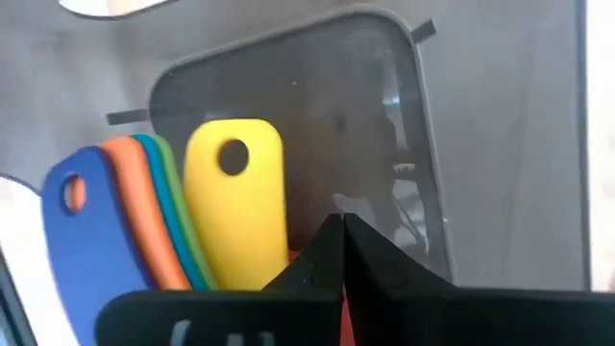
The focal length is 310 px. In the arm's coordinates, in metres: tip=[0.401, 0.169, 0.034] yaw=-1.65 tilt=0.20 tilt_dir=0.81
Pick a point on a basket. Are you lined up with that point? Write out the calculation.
Basket: pixel (317, 96)
Going straight down, the gripper lands at: (345, 195)
Error right in the picture: about -0.013 m
Error up in the picture: about 0.044 m
Picture right, in the arm's axes = (cos(yaw), sin(yaw)) = (cos(-1.65), sin(-1.65)) = (-0.079, -0.997)
Picture up, in the arm's axes = (-sin(yaw), cos(yaw)) = (0.997, -0.079)
Move = error right * picture right + error up * picture up = -0.013 * (-0.079, -0.997) + 0.044 * (0.997, -0.079) = (0.045, 0.009) m
New position = tip + move = (0.401, 0.169) + (0.045, 0.009) = (0.446, 0.178) m
Distance to move = sqrt(0.045^2 + 0.009^2) = 0.046 m
Lined up (within 0.02 m)? 0.046 >= 0.02, so no
